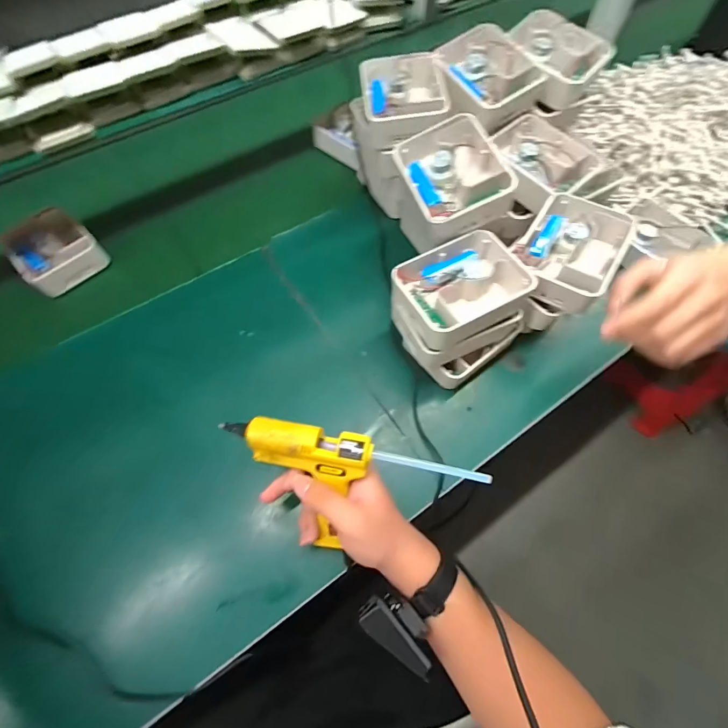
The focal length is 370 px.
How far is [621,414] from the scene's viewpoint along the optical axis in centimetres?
114.2

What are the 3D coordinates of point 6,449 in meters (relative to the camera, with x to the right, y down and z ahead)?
(-0.444, 0.106, 0.454)

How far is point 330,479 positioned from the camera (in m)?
0.329

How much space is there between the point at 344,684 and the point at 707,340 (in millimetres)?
593

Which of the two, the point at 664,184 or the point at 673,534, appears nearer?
the point at 664,184

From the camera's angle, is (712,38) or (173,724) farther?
(712,38)

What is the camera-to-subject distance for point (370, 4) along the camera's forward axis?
2.700 ft

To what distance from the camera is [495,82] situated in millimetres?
483

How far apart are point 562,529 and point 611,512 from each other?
5.95 inches

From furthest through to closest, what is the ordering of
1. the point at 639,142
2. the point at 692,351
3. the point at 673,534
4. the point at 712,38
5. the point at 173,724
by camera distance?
the point at 673,534 → the point at 712,38 → the point at 639,142 → the point at 173,724 → the point at 692,351

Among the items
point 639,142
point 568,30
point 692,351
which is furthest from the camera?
point 639,142

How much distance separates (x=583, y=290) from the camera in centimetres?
38.7

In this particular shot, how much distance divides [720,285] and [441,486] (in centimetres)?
31.8

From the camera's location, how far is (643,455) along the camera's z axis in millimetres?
1098

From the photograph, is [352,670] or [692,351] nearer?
[692,351]

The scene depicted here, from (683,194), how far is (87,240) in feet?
3.025

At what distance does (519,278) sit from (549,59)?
364mm

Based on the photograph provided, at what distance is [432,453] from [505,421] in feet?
0.329

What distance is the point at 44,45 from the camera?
75.3 cm

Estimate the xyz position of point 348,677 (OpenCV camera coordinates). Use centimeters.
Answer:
(-2.1, 43.1, 50.4)

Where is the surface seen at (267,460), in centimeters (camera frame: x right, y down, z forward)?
(-9.0, 9.0, 34.3)

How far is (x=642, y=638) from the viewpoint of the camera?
92.9 centimetres

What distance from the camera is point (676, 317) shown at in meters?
0.311
